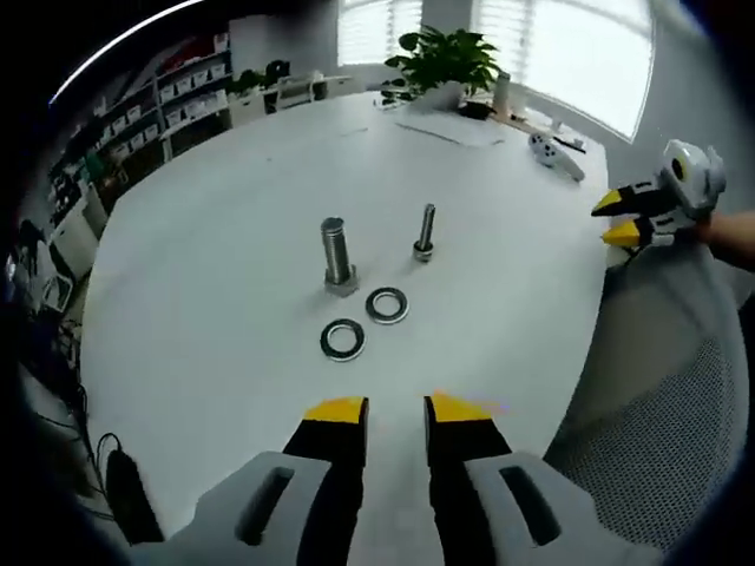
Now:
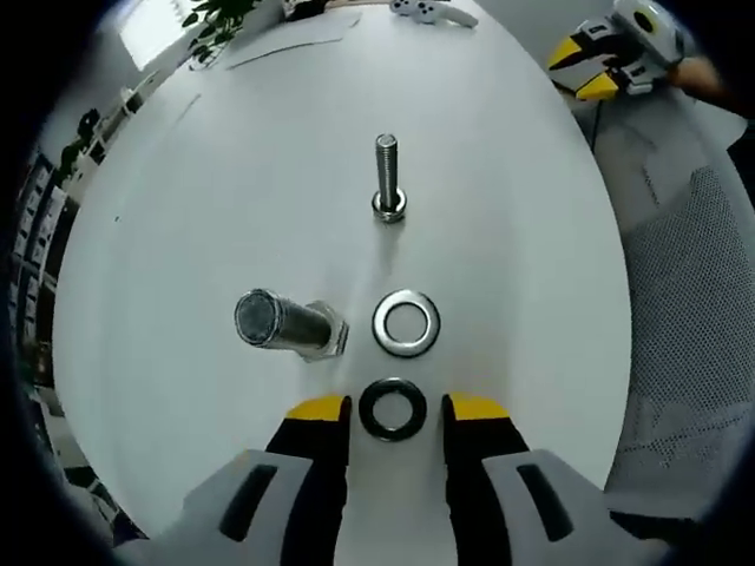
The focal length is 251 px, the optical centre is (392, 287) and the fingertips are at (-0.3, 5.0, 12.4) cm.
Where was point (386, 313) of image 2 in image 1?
[381, 294]
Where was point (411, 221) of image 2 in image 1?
[430, 266]
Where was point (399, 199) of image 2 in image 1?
[431, 248]
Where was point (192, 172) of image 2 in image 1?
[335, 173]
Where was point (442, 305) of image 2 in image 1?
[416, 311]
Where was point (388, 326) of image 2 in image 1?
[378, 300]
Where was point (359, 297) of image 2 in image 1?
[375, 279]
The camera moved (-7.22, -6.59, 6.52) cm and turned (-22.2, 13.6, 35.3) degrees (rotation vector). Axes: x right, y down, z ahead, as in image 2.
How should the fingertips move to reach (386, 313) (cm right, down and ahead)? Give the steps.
Match in image 1: (381, 294)
Lens distortion: small
Without the rotation = (381, 294) rotated by (22.2, -13.6, -35.3) degrees = (296, 222)
Shift in y = 222 - 313 = -91 px
Pixels from centre = 222 - 287 = -65 px
Depth = (focal length * move down - pixels from centre * move ahead) / shift = (251 * (-6.59) - (-65) * 6.52) / (-91) = (-1654.09 - (-423.8)) / (-91) = -1230.29 / (-91) = 13.5 cm
Right of the camera = (x - centre x) * depth / focal length = (386 - 392) * 13.5 / 251 = -0.3 cm
Down from the camera = (y - centre y) * depth / focal length = (313 - 287) * 13.5 / 251 = 1.4 cm
Offset = (right, down, depth) - fingertips = (-0.3, 1.4, 13.5) - (-0.3, 5.0, 12.4) = (0.0, -3.6, 1.1) cm
Would closing now pinch that exact spot? no
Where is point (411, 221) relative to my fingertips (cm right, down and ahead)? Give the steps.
Match in image 1: (430, 266)
Lens distortion: small
Without the rotation = (430, 266) rotated by (22.2, -13.6, -35.3) degrees = (320, 163)
Shift in x = 320 - 411 = -91 px
Pixels from centre = 320 - 392 = -72 px
Depth = (focal length * move right - pixels from centre * move ahead) / shift = (251 * (-7.22) - (-72) * 6.52) / (-91) = (-1812.22 - (-469.44)) / (-91) = -1342.78 / (-91) = 14.8 cm
Right of the camera = (x - centre x) * depth / focal length = (411 - 392) * 14.8 / 251 = 1.1 cm
Down from the camera = (y - centre y) * depth / focal length = (221 - 287) * 14.8 / 251 = -3.9 cm
Offset = (right, down, depth) - fingertips = (1.1, -3.9, 14.8) - (-0.3, 5.0, 12.4) = (1.4, -8.9, 2.4) cm
Would closing now pinch that exact spot? no
